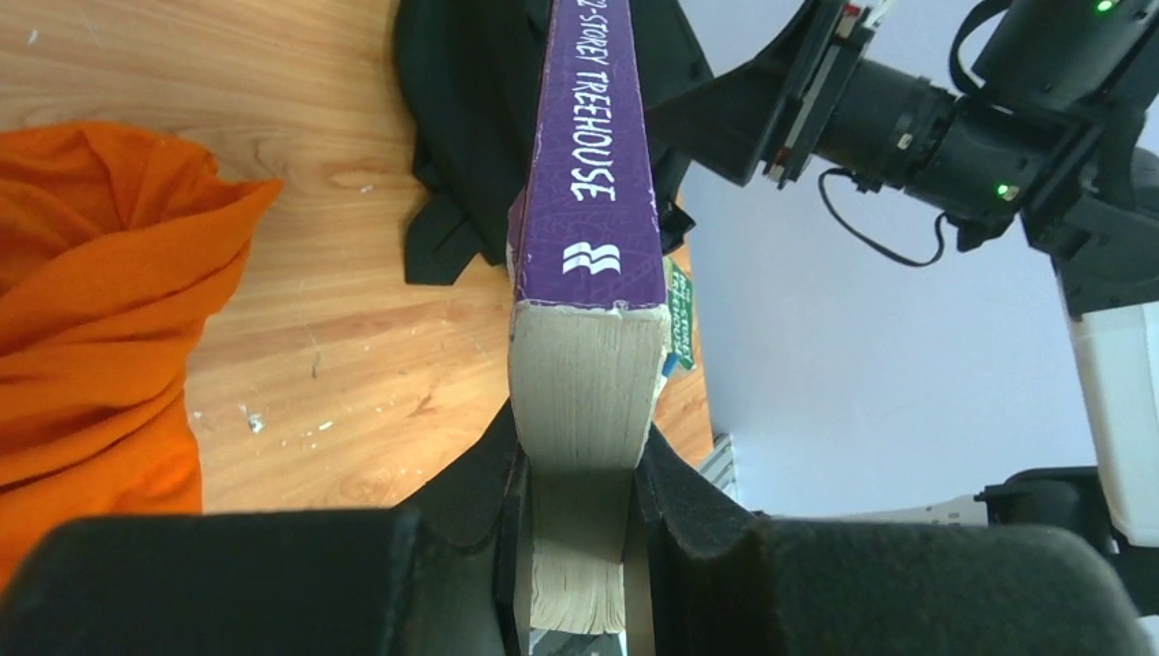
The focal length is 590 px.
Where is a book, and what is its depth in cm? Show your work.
Location: (589, 315)
Endpoints: (511, 317), (669, 317)
Apparent size = 669 - 511 = 158 px
Actual size ~ 2.0 cm
Depth = focal length * actual size / apparent size = 590 * 2.0 / 158 = 7.5 cm
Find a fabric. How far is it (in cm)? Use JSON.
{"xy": [86, 181], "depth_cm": 24.6}
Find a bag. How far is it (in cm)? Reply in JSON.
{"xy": [469, 41], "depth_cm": 37.9}
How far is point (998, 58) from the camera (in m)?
0.279
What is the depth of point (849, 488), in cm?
83.8
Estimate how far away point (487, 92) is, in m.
0.383
